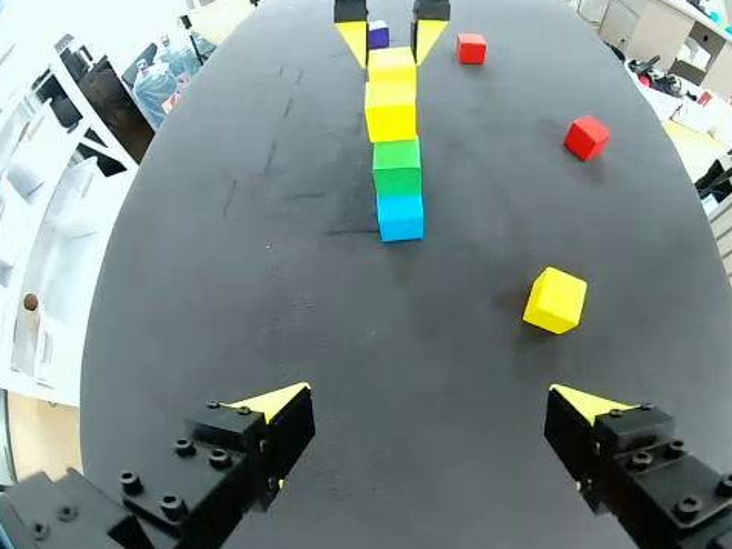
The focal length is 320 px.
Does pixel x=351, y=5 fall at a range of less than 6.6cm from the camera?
No.

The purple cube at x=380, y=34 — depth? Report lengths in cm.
Maybe 33.2cm.

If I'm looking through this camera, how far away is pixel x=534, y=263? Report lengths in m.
The depth is 0.214m.

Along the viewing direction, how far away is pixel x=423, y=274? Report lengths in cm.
Depth: 22.5cm.

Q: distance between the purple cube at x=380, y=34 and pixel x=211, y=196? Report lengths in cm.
About 28.3cm.

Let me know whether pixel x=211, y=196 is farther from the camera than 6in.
Yes.

